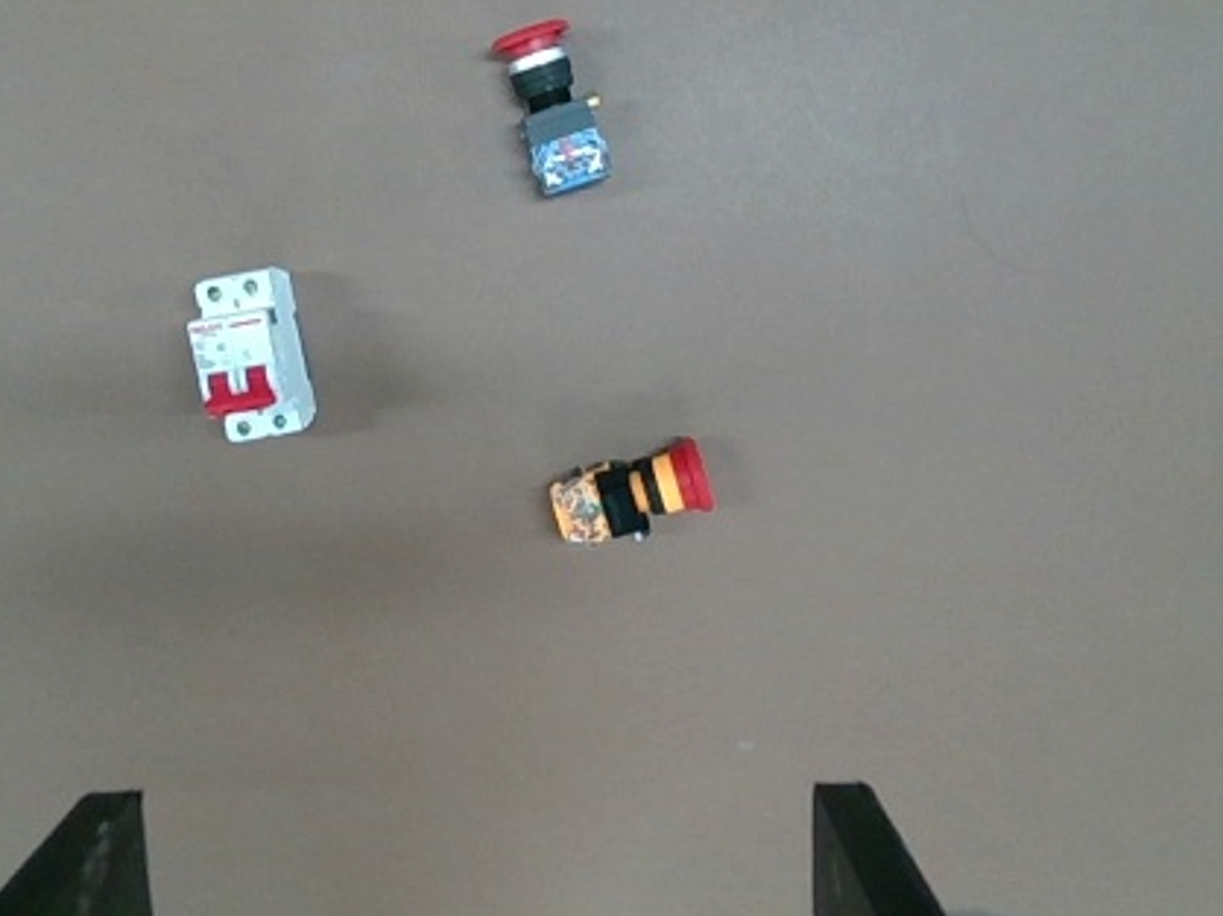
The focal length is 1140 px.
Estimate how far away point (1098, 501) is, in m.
0.585
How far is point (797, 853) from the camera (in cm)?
61.4
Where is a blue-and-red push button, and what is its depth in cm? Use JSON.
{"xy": [554, 115], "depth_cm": 52.7}
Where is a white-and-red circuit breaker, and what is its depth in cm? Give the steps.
Pixel: (250, 355)
Opposite edges: (234, 277), (265, 438)
Span in pixels = √((265 - 234)² + (438 - 277)²) = 164 px
Physical span ≈ 7.6 cm
Distance = focal length × physical span / span in pixels = 1140 × 7.6 / 164 = 52.8 cm
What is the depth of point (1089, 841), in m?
0.613
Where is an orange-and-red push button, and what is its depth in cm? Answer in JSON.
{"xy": [630, 496], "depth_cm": 55.6}
